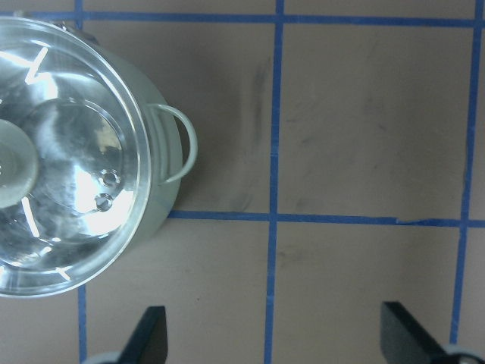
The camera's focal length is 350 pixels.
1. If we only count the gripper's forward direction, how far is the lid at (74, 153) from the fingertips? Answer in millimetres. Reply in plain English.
Close to 181 mm.
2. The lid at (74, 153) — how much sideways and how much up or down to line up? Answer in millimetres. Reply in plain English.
Move the gripper 174 mm left and 69 mm up.
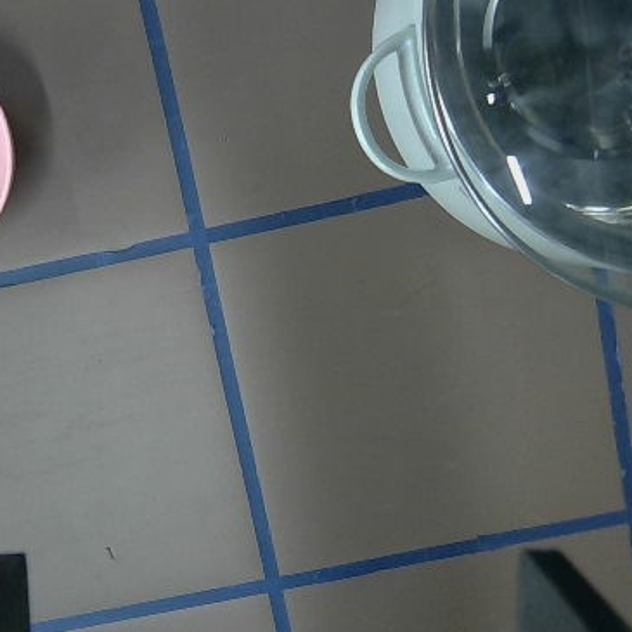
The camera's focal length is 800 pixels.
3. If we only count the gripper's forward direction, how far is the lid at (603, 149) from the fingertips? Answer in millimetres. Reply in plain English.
Close to 299 mm.
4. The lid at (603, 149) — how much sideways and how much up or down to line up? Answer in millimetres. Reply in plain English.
Move the gripper 211 mm right and 101 mm up.
